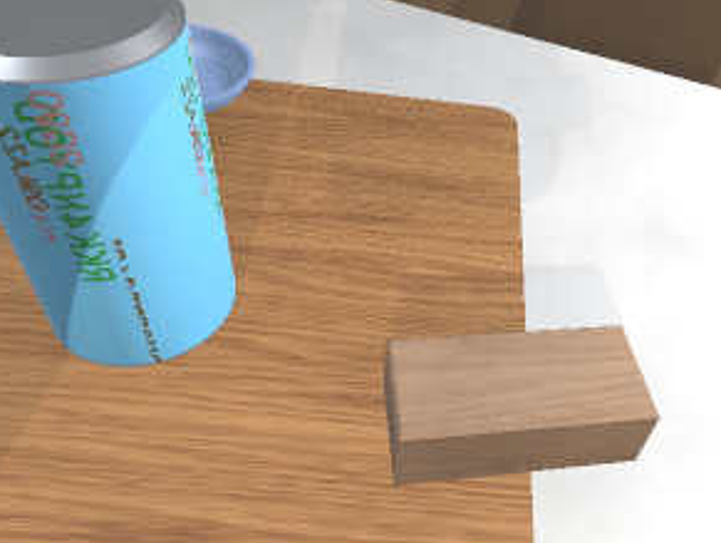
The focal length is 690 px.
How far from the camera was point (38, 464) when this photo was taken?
239mm

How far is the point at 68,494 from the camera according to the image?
23.2cm

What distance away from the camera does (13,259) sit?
0.304 meters

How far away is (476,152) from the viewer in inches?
14.24

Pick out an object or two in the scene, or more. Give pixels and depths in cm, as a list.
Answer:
- can (87, 147): 19.5 cm
- block (514, 402): 21.6 cm

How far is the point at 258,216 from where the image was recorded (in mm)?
324

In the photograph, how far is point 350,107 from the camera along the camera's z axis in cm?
38.8

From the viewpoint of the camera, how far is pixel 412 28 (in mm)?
460
